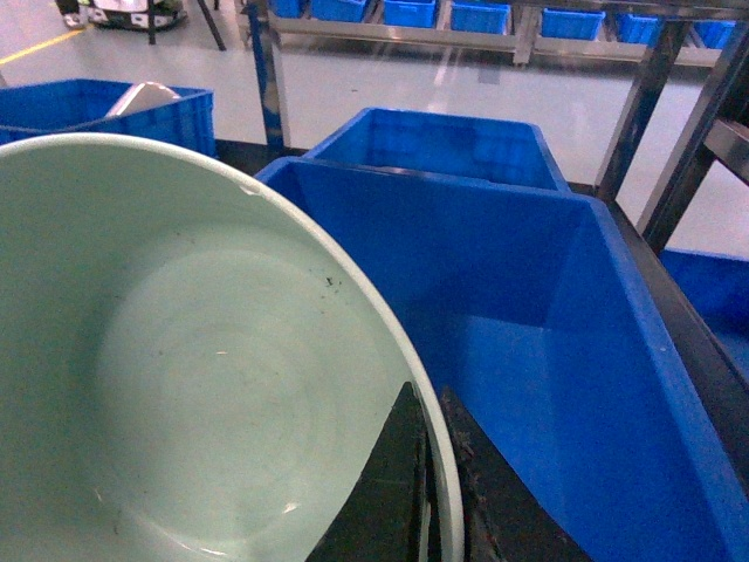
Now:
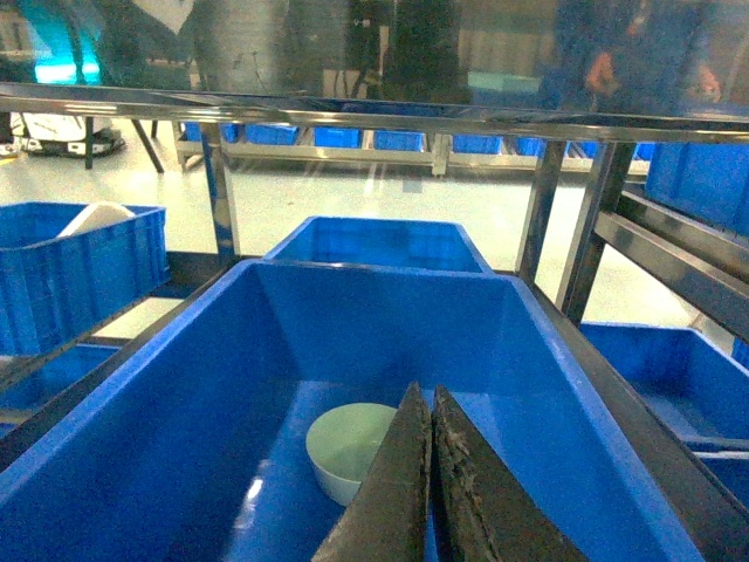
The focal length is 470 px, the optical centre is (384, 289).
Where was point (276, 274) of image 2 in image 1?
[316, 176]
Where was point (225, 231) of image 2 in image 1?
[274, 119]
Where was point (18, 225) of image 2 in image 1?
[69, 103]
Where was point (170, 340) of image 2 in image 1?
hidden
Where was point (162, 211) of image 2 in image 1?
[209, 94]
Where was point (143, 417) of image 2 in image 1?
hidden
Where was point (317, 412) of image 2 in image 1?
hidden
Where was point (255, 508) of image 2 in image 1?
hidden
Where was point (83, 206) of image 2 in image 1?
[129, 85]
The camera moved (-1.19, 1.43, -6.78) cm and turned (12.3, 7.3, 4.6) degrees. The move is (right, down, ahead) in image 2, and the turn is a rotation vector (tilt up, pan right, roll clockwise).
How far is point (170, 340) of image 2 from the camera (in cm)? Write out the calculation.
In image 1: hidden, so can't triangulate
Estimated depth ≈ 39.1 cm
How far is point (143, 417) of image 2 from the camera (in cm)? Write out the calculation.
In image 1: hidden, so can't triangulate
Estimated depth ≈ 35.0 cm
